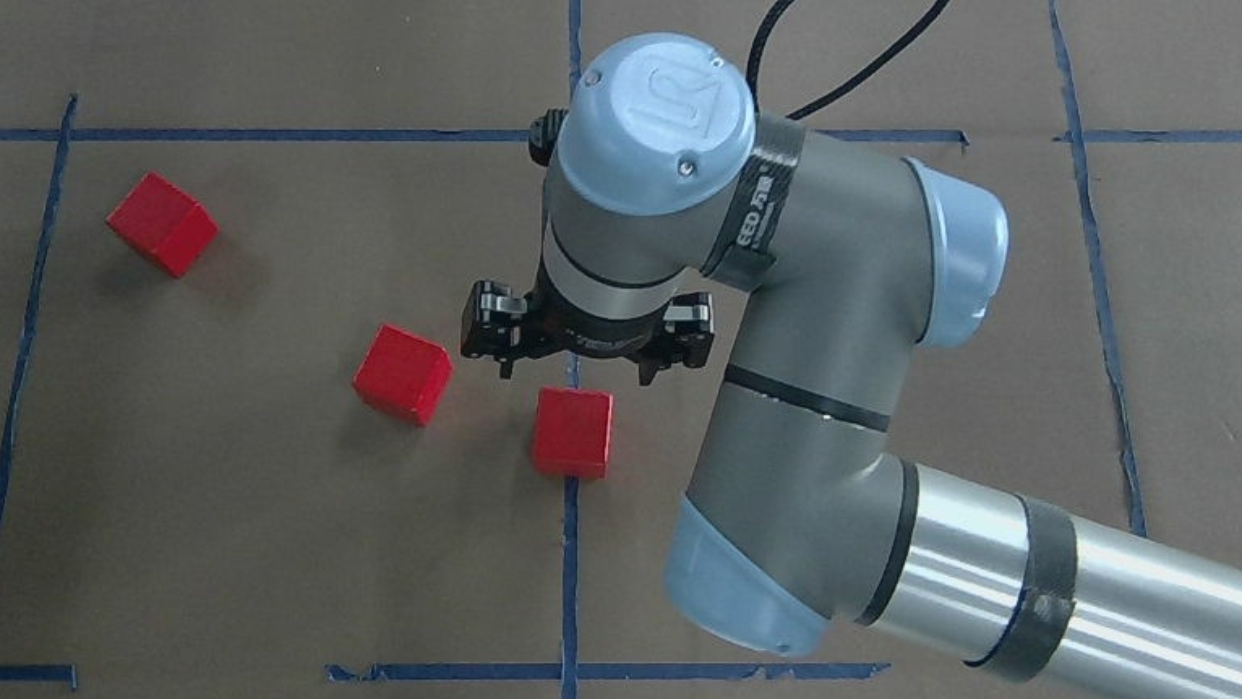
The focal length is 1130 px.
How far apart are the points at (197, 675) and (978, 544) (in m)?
0.535
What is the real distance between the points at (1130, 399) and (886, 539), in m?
0.446
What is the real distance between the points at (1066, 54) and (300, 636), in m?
0.740
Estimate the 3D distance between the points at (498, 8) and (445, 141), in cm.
12.8
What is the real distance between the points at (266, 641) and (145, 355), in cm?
22.7
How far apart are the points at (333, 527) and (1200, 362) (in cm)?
63.8
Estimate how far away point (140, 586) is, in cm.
77.0
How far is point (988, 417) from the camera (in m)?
0.820
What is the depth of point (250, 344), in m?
0.833
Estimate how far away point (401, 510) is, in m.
0.793
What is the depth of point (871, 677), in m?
0.759
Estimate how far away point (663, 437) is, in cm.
81.4
